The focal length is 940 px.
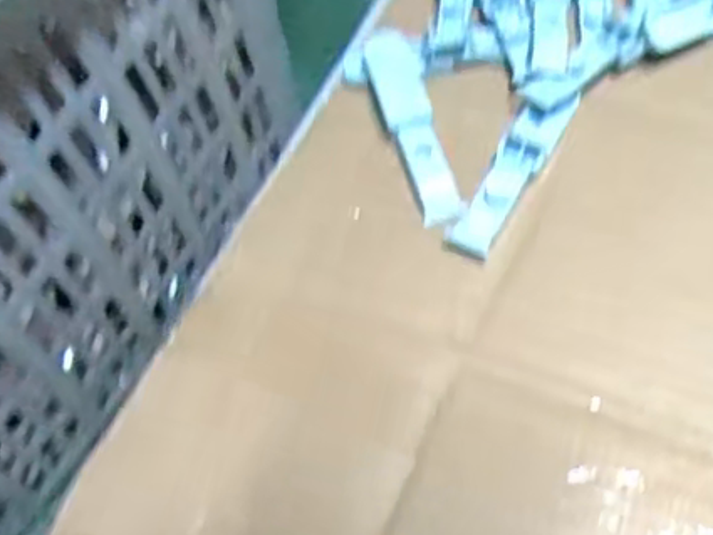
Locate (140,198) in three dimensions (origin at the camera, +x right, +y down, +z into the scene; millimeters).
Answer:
(-132, -44, 608)

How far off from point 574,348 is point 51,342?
1.132 feet

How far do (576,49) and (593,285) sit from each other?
118 millimetres

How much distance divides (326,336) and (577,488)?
118 millimetres

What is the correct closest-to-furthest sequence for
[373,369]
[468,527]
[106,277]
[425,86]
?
[468,527] → [373,369] → [425,86] → [106,277]

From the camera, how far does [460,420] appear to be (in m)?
0.370

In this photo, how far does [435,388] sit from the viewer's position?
0.378 meters

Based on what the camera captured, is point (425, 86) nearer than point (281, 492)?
No

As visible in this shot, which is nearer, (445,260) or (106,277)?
(445,260)

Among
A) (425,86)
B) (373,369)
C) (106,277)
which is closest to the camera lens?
(373,369)

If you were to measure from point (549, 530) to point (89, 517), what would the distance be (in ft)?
0.576

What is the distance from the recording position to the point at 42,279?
0.558 metres

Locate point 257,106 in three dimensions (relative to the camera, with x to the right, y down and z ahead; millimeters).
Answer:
(-69, -115, 681)

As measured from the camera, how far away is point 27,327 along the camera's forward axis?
0.568 meters

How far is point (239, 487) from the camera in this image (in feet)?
1.221

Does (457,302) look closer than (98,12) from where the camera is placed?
Yes

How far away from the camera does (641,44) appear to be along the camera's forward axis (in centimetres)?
42.2

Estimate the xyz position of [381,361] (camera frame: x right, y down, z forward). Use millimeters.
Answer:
(11, 38, 386)

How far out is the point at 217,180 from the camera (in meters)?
0.682

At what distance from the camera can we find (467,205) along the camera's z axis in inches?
16.03

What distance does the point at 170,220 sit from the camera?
0.660 meters

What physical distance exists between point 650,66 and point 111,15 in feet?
0.929

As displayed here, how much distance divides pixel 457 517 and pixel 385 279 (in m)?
0.105
